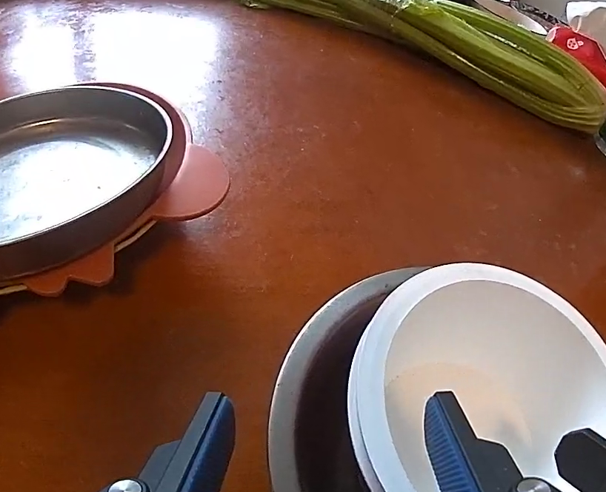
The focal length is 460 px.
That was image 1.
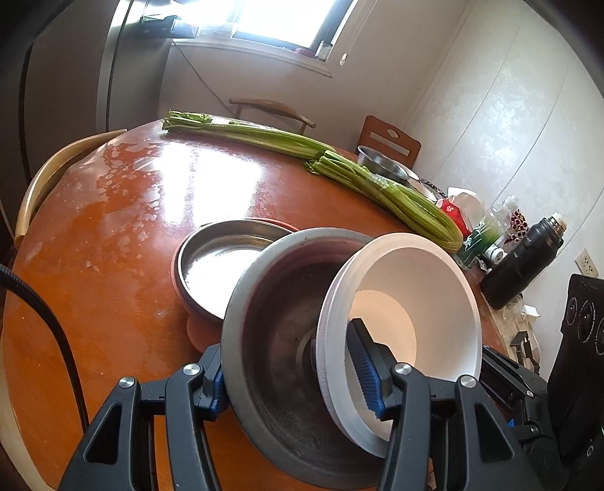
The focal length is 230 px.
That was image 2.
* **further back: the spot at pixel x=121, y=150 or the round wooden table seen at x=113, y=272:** spot at pixel x=121, y=150
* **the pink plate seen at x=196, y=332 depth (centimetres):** 15
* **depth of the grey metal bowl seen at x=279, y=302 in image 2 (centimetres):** 11
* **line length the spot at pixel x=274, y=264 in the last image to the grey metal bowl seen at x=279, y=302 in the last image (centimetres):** 2
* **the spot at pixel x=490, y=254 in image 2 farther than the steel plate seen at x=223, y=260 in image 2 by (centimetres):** 33
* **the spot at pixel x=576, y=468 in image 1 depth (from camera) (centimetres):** 11
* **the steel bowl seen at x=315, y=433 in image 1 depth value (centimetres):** 12
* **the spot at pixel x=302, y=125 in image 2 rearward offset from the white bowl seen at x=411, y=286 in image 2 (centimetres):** 99
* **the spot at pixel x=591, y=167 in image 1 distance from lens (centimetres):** 38
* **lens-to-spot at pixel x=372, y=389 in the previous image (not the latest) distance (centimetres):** 12
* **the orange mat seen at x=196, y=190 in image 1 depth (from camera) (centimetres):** 19
